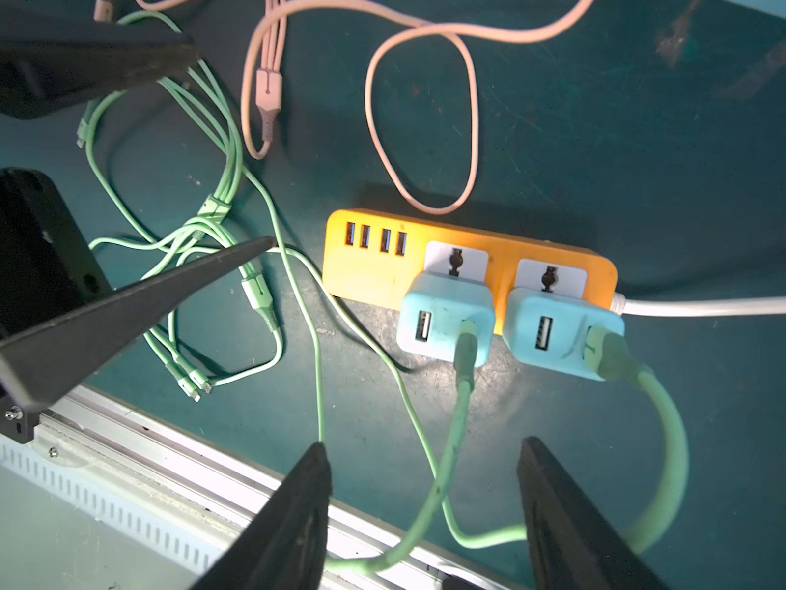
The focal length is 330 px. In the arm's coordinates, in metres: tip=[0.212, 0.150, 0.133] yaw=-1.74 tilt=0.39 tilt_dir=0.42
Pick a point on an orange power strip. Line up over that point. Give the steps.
Orange power strip: at (375, 244)
Where the gripper would land: (462, 331)
Error right in the image ≈ -0.046 m
Error up in the image ≈ 0.054 m
Image right, in the arm's axes = (cos(yaw), sin(yaw)) = (cos(-1.74), sin(-1.74)) = (-0.168, -0.986)
Image up, in the arm's axes = (-sin(yaw), cos(yaw)) = (0.986, -0.168)
Move = error right × image right + error up × image up = -0.046 × (-0.168, -0.986) + 0.054 × (0.986, -0.168) = (0.061, 0.036) m
Target = tip + move = (0.212, 0.150) + (0.061, 0.036) = (0.273, 0.186) m
Length of the move = √(0.061² + 0.036²) = 0.071 m
Lined up before the move (within 0.02 m)? 0.071 ≥ 0.02, so no
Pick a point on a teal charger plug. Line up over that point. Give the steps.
Teal charger plug: at (444, 302)
Where the gripper would land: (462, 331)
Error right in the image ≈ -0.002 m
Error up in the image ≈ 0.033 m
Image right, in the arm's axes = (cos(yaw), sin(yaw)) = (cos(-1.74), sin(-1.74)) = (-0.168, -0.986)
Image up, in the arm's axes = (-sin(yaw), cos(yaw)) = (0.986, -0.168)
Move = error right × image right + error up × image up = -0.002 × (-0.168, -0.986) + 0.033 × (0.986, -0.168) = (0.033, -0.004) m
Target = tip + move = (0.212, 0.150) + (0.033, -0.004) = (0.245, 0.146) m
Length of the move = √(0.033² + (-0.004)²) = 0.033 m
Lined up before the move (within 0.02 m)? 0.033 ≥ 0.02, so no
